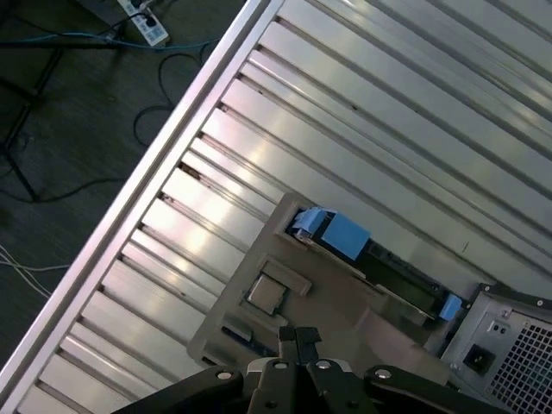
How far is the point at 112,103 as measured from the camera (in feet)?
3.961

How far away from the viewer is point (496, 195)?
15.28 inches

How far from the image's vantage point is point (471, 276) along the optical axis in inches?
15.08

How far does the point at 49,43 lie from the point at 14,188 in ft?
1.665

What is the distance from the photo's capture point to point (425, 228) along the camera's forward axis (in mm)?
383

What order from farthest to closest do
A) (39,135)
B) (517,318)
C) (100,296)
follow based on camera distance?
1. (39,135)
2. (100,296)
3. (517,318)

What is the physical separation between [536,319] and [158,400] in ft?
1.145

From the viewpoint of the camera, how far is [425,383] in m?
0.103

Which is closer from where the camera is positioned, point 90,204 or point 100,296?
point 100,296

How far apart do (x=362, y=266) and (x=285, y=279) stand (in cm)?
14.9

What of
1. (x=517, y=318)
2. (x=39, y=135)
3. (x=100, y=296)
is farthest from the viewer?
(x=39, y=135)

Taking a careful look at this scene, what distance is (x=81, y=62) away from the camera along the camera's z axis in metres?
1.206

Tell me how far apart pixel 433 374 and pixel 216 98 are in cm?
33.1

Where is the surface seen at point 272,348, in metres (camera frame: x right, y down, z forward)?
(-0.001, 0.146, 0.361)

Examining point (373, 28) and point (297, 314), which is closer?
point (297, 314)

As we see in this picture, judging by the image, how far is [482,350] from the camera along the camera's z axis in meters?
0.340

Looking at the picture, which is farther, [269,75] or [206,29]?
[206,29]

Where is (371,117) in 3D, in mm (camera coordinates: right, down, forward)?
(111, -107, 391)

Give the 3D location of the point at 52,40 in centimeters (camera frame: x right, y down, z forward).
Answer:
(-71.2, -54.8, 108.5)

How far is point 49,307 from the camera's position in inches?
14.41

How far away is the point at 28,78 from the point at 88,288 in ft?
3.833

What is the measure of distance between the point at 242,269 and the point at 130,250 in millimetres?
125

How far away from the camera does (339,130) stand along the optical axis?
387 mm
